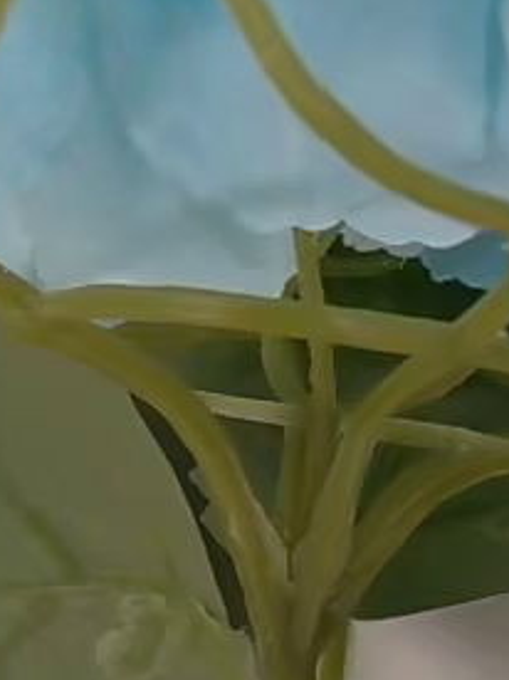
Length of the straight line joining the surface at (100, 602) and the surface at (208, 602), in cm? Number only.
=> 1.5
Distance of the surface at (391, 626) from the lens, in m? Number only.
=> 0.113
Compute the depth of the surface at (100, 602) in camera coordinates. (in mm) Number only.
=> 120
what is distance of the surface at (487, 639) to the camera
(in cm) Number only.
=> 10.9
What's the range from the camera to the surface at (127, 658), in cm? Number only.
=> 11.9
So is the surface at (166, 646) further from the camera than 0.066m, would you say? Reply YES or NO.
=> YES
